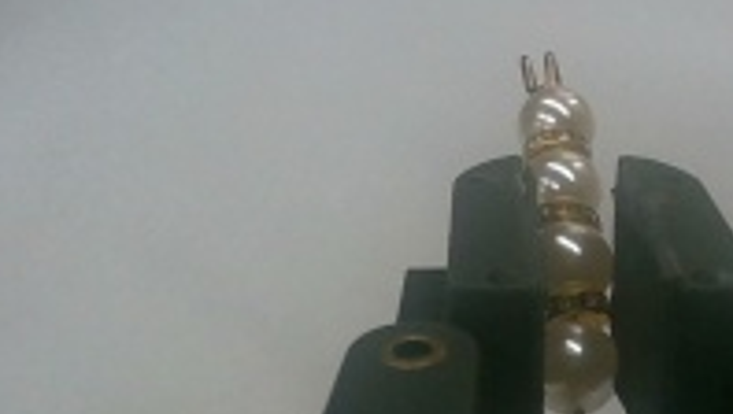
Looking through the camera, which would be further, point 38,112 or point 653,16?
point 38,112

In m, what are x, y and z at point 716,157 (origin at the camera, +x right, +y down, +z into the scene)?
(0.109, -0.016, 0.237)

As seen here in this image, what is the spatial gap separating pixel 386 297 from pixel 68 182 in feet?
0.429

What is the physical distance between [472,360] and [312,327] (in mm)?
161

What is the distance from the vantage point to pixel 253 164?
0.284 m

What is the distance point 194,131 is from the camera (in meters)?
0.304

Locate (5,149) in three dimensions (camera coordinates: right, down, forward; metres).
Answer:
(-0.128, -0.020, 0.321)

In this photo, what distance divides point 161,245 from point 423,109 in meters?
0.097

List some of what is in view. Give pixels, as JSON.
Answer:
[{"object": "pearl hairpin", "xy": [557, 264]}]

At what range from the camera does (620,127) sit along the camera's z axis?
256 mm

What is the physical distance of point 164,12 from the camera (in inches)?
14.57

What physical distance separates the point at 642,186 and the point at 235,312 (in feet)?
0.542

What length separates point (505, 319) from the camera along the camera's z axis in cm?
7.9

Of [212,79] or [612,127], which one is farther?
[212,79]

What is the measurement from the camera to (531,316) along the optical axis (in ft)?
0.258

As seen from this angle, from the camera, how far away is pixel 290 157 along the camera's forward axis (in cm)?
28.2

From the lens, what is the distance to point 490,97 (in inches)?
11.06

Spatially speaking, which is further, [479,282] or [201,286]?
[201,286]
